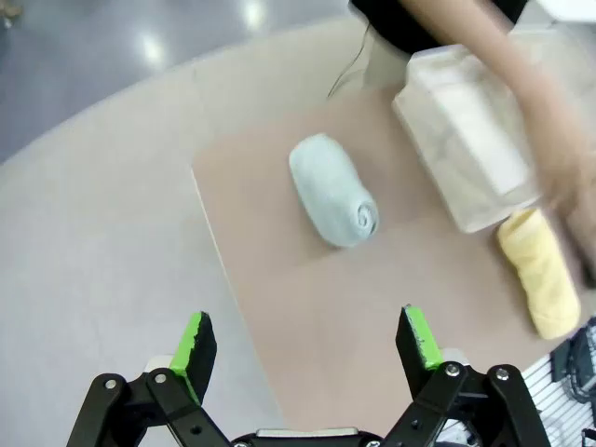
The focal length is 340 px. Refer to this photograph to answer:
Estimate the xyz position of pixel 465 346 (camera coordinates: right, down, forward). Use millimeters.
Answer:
(274, 194, 479)

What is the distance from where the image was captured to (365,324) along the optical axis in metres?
0.492

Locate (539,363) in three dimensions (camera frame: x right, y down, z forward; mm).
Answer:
(566, 317, 596)

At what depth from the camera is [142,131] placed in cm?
154.4

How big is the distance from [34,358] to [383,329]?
1.800 m

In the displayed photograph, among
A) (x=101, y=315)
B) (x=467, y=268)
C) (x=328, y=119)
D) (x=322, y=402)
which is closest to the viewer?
(x=322, y=402)

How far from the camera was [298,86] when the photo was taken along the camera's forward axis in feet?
5.275

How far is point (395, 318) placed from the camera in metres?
0.493

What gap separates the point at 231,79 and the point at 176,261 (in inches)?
37.51

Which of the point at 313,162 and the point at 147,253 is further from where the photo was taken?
the point at 147,253

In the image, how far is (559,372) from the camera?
575 mm

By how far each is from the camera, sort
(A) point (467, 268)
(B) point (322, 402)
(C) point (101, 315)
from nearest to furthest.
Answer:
(B) point (322, 402)
(A) point (467, 268)
(C) point (101, 315)

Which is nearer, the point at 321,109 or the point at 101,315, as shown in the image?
the point at 321,109

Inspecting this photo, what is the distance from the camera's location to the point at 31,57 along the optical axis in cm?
175.9

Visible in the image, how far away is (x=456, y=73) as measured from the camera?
1.843 ft

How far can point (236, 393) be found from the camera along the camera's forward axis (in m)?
1.278

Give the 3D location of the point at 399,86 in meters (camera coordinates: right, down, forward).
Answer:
(0.194, -0.269, 0.585)

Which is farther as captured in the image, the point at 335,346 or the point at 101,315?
the point at 101,315

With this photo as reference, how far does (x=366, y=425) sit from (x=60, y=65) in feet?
8.382

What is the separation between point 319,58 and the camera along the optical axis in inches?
65.26

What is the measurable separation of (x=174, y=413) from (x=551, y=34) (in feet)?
2.858

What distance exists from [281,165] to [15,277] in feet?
5.860

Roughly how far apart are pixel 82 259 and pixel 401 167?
1.512 metres
